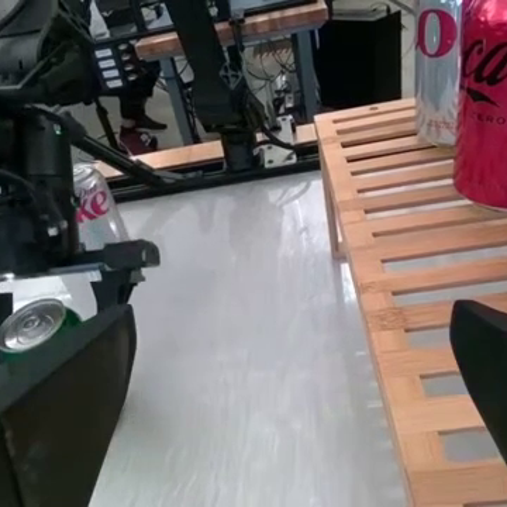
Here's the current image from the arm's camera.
**left or right of the gripper, the green can located at <45, 317>?**
left

**left or right of the gripper, the silver can located at <433, 76>?**
right

**Determine the vertical component, in the gripper camera image, of the silver can located at <433, 76>'s offset from the gripper's pointing line.**
0.060 m up

**How far to go forward till I'm level with the silver can located at <433, 76>?**
0.250 m

**Given the gripper's current pointing direction, how far ahead of the fingertips is the green can located at <45, 317>?**
0.232 m

